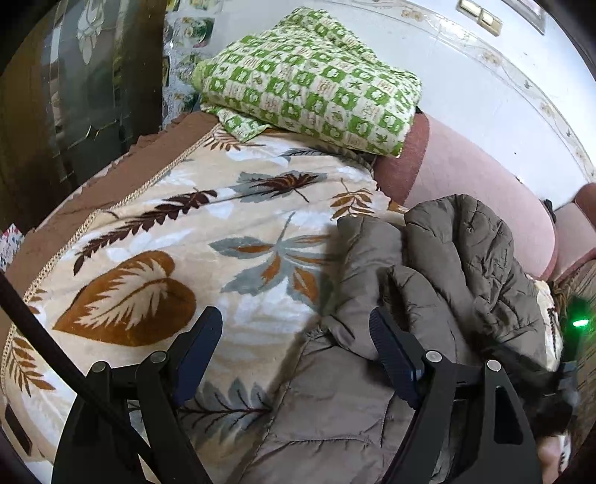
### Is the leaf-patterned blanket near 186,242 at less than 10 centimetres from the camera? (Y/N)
N

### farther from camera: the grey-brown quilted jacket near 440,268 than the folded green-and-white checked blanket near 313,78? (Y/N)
N

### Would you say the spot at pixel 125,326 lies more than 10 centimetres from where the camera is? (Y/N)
Y

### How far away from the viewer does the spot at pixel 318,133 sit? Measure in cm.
43.8 centimetres from the camera.

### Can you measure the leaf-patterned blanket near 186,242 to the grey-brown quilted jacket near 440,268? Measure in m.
About 0.297 metres apart.

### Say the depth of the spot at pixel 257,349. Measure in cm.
The depth is 19.8 centimetres.

